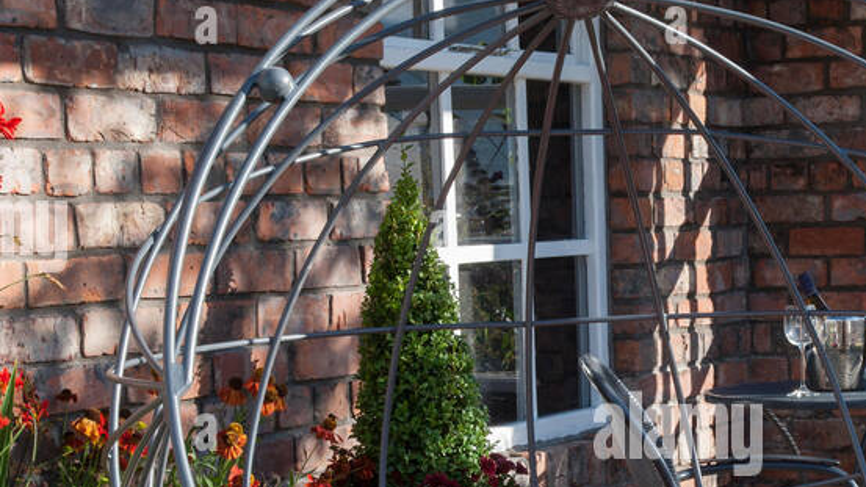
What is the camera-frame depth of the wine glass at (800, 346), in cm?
439.1
